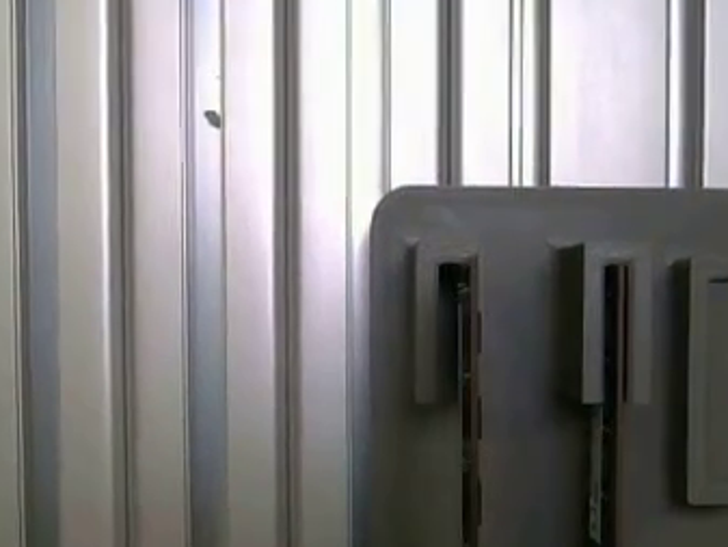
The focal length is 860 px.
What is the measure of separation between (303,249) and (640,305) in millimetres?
81

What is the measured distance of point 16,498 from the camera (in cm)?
20.7

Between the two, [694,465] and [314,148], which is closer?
[694,465]

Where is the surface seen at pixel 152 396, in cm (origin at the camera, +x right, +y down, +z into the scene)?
(-5.1, 3.0, 20.8)

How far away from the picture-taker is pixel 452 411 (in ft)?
0.66

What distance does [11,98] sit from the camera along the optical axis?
21.1 centimetres

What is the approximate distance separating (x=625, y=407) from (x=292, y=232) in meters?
0.09

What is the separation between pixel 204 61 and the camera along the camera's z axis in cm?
21.2

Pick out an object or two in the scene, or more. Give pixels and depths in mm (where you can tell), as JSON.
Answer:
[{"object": "ribbed metal table", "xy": [42, 359], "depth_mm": 209}, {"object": "grey parts tray", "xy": [536, 249], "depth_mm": 200}, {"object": "ram", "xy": [469, 424]}]

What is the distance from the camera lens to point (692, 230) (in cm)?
20.0

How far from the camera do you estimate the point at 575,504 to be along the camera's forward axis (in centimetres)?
19.8

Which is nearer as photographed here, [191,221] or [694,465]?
[694,465]

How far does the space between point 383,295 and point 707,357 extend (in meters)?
0.08

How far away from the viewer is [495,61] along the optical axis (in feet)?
0.70

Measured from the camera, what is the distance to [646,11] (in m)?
0.21

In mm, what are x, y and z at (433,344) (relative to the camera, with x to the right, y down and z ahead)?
(15, 15, 182)

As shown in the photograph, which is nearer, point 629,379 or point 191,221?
point 629,379
